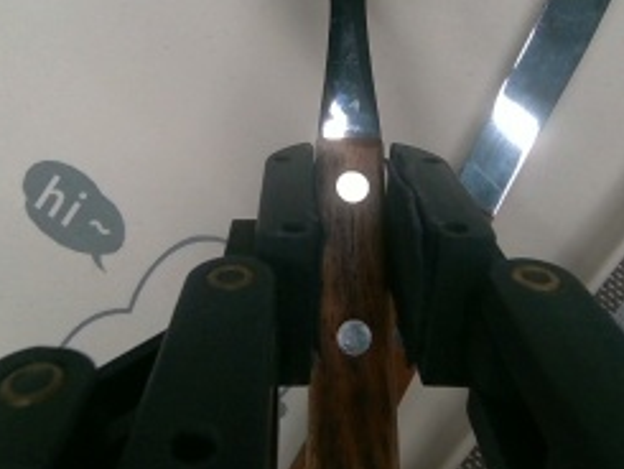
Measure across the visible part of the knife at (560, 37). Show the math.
Physical size ≈ 1.4 cm
Opposite edges: (536, 25), (583, 50)
Size in the image = sqrt((583 - 536)^2 + (50 - 25)^2) = 53 px
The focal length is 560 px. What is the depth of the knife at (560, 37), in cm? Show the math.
Distance from the camera = focal length * physical size / size in the image = 560 * 1.4 / 53 = 14.8 cm
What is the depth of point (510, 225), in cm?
14.5
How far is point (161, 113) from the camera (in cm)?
14.9
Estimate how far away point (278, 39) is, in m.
0.151
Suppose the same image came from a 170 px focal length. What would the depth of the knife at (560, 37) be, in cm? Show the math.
Distance from the camera = focal length * physical size / size in the image = 170 * 1.4 / 53 = 4.5 cm
